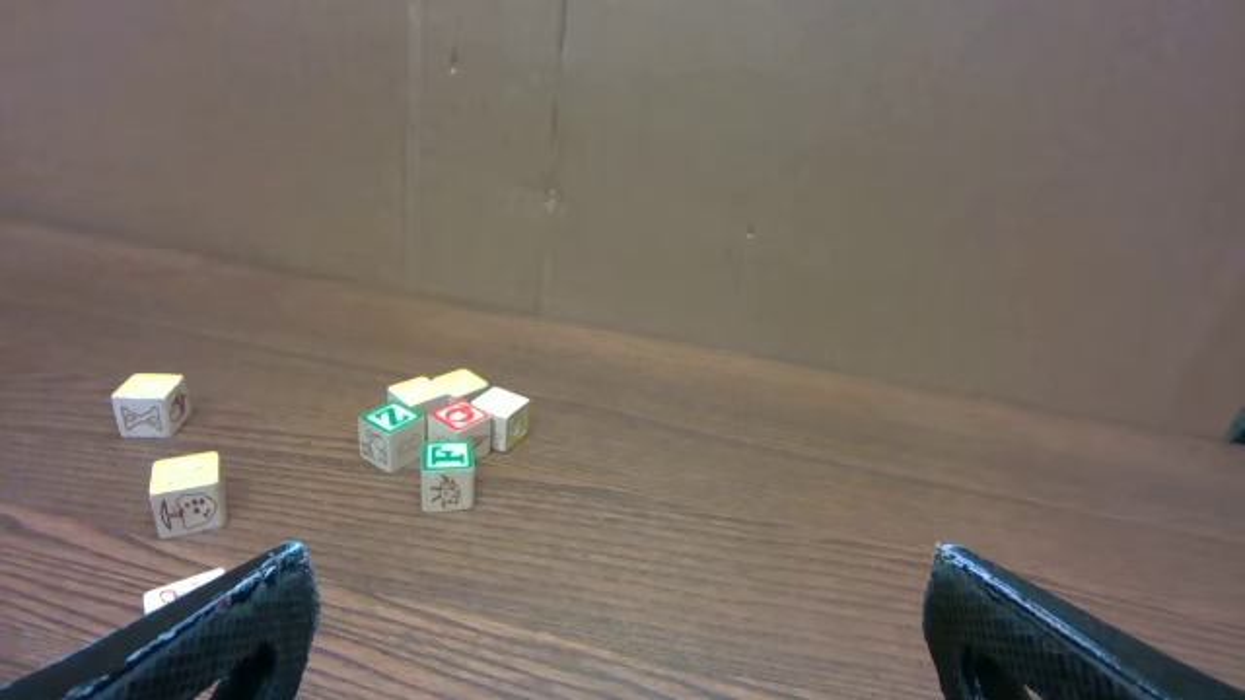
**Grasp planning: width of the green-topped cube at pixel (391, 424)?**
4.0 cm.

**Tell me the distance between the green-topped cube at pixel (391, 424) and the block at pixel (152, 395).**
15.4 cm.

